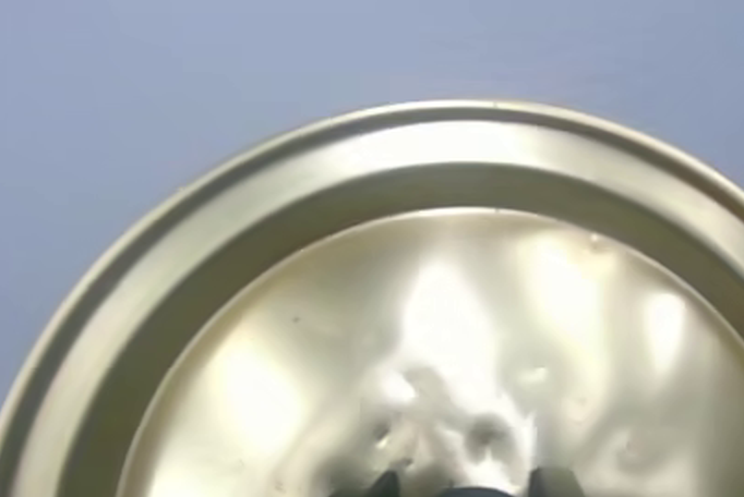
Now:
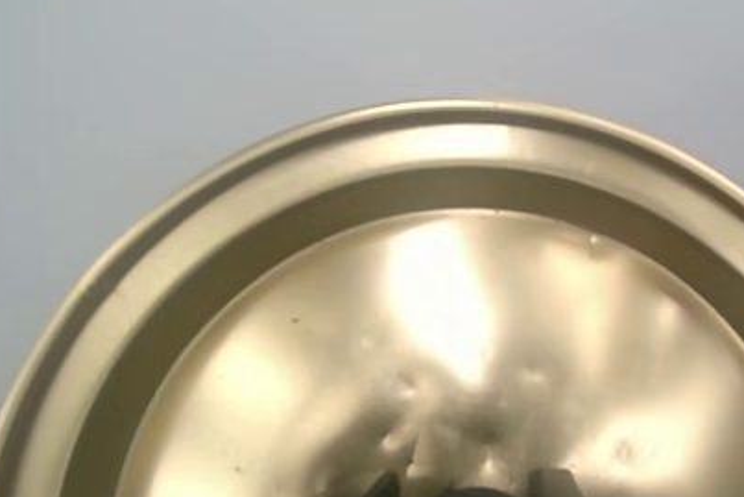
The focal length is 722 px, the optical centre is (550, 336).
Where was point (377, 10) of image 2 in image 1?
out of view
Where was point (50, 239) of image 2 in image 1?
out of view
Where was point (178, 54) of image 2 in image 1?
out of view
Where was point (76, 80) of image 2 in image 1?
out of view
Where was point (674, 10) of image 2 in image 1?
out of view
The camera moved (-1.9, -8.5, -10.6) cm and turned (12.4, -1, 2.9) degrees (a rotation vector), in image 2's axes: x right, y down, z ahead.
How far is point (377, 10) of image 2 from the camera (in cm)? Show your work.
Match in image 1: out of view, so can't triangulate
Depth: about 36.2 cm
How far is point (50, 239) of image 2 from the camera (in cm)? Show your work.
Match in image 1: out of view, so can't triangulate
Depth: about 32.8 cm
